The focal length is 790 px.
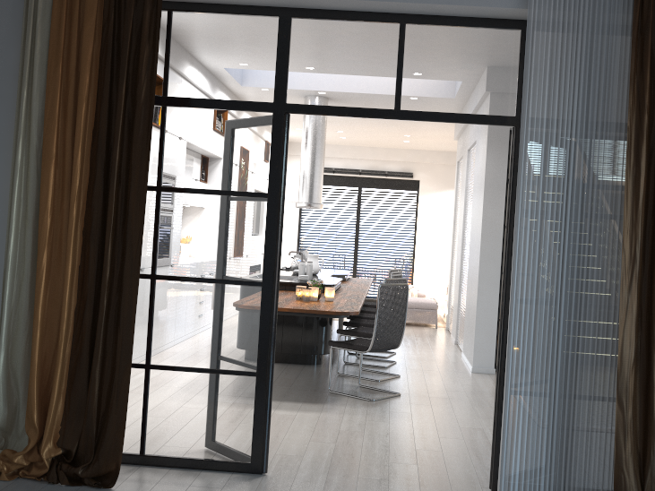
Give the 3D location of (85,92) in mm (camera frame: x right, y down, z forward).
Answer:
(-1312, -830, 4365)

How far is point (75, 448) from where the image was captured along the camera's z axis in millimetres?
4319

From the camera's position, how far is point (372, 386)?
7515mm

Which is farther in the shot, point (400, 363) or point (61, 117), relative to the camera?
point (400, 363)

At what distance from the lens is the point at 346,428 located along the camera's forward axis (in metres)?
5.82

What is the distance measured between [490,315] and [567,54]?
481 cm

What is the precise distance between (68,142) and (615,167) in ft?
9.71

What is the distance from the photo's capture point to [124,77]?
14.1 ft

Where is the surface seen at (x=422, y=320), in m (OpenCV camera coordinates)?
(1.54, 1.21, 12.84)

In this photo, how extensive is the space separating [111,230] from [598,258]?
2.62 meters

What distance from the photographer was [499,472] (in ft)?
13.9

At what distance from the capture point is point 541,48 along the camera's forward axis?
4.24 m

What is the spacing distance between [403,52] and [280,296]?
3.59m

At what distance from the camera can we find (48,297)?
4394mm

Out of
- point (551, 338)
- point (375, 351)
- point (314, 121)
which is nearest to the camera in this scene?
point (551, 338)

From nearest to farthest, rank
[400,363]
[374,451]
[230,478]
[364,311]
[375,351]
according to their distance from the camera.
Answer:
[230,478], [374,451], [375,351], [400,363], [364,311]

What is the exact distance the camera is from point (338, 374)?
316 inches

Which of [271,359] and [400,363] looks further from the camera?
[400,363]

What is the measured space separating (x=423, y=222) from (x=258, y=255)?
12644 mm

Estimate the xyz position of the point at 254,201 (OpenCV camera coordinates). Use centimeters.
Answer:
(-42, -26, 462)

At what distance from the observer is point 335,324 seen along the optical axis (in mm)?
9110

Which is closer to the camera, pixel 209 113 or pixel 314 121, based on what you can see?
pixel 209 113

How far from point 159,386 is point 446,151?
42.7 feet
